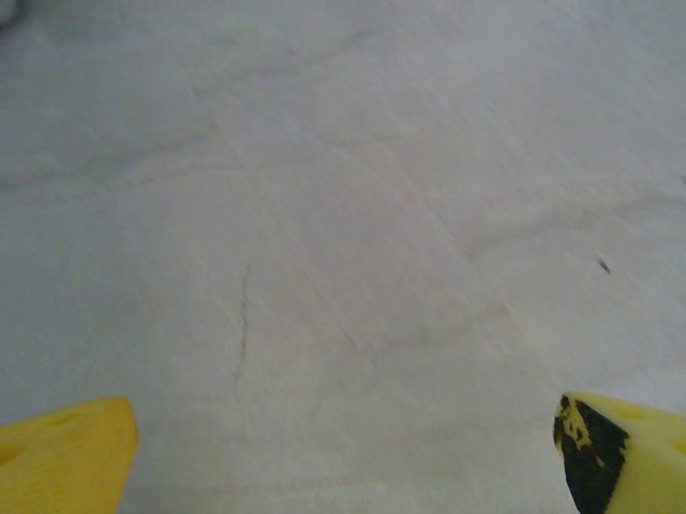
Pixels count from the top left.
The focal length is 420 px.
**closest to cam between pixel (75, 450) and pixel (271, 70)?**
pixel (75, 450)

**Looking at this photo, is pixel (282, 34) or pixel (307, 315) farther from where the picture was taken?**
pixel (282, 34)

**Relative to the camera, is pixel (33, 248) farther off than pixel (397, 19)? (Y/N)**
N

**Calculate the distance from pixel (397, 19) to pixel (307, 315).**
6.3 inches

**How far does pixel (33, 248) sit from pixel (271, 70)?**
4.9 inches

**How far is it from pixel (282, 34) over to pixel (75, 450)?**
7.6 inches

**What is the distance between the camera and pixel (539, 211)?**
6.5 inches

